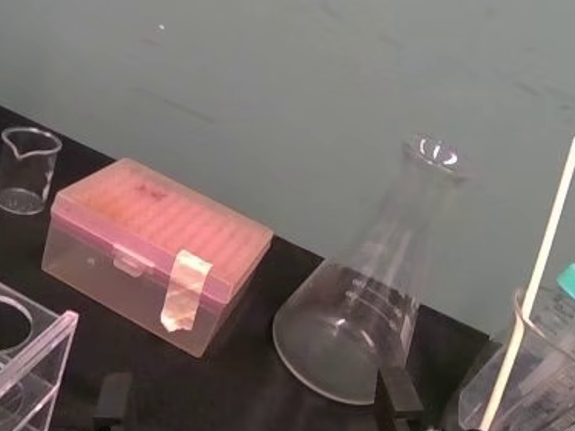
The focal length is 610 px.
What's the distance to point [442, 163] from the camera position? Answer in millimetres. 325 mm.
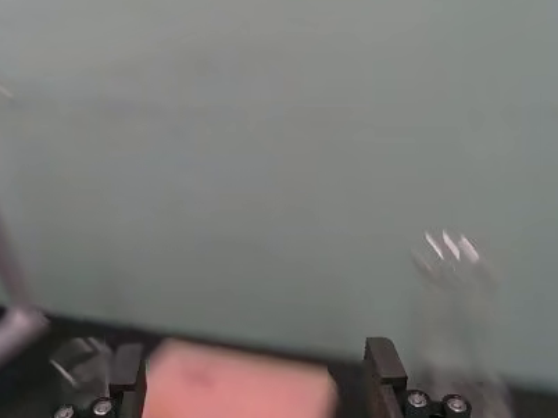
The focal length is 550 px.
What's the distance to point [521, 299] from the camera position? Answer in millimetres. 665 mm.
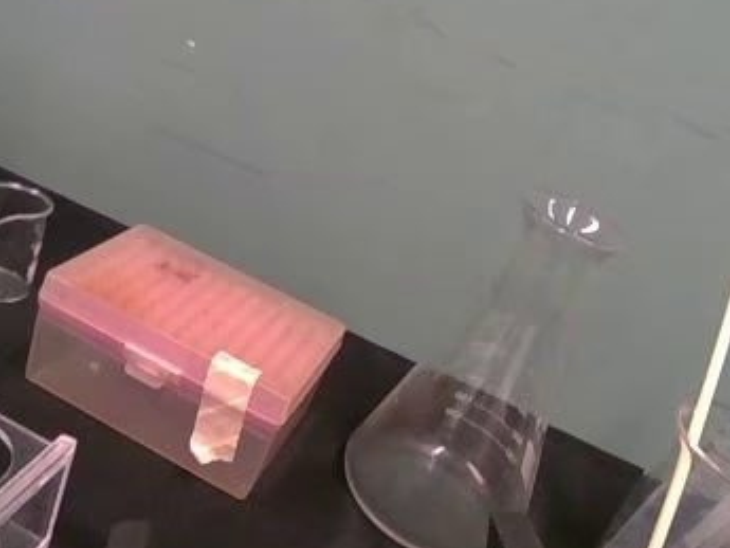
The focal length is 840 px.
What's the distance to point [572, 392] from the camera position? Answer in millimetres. 759 mm.
